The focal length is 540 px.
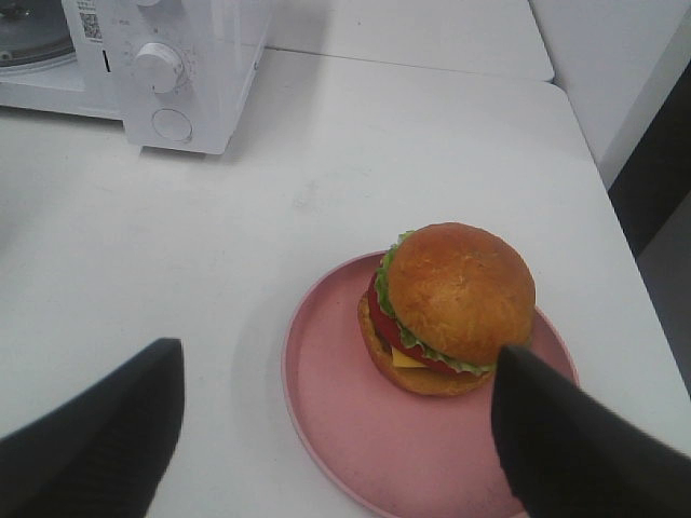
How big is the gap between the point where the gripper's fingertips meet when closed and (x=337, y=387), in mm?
246

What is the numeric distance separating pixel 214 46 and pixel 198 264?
6.96 inches

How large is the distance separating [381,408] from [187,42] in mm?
318

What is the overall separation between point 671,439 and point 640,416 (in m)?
0.022

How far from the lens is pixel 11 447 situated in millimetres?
71

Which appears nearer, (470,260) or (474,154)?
(470,260)

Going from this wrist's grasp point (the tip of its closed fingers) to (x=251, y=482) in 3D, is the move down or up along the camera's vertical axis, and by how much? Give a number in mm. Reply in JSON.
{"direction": "down", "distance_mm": 112}

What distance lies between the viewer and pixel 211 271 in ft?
1.402

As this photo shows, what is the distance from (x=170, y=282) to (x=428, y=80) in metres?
0.391

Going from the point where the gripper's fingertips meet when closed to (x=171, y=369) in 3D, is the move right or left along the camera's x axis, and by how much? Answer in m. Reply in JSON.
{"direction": "left", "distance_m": 0.034}

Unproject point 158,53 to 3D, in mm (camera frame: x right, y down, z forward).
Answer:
(-149, -147, 431)

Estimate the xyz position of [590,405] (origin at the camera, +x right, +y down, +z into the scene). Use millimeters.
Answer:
(43, 30, 97)

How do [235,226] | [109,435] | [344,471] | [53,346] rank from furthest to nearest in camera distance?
[235,226] > [53,346] > [344,471] > [109,435]

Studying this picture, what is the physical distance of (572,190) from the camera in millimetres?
524

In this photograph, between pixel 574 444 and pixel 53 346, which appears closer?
pixel 574 444

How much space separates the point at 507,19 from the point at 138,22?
521mm

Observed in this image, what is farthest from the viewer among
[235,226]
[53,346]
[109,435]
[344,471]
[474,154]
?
[474,154]

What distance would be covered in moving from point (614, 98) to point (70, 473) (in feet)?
1.984

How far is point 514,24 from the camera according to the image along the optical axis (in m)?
0.744

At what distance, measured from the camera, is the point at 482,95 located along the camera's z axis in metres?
0.625

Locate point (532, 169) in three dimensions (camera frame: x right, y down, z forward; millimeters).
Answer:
(186, -69, 541)

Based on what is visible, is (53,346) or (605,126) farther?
(605,126)

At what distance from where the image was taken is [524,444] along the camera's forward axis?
0.357ft

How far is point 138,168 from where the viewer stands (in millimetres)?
512

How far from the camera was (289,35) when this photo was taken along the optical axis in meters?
0.695

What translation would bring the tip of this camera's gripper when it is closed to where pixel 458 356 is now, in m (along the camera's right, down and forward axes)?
(0.065, 0.037, 0.193)

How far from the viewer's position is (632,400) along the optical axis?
37.8 cm
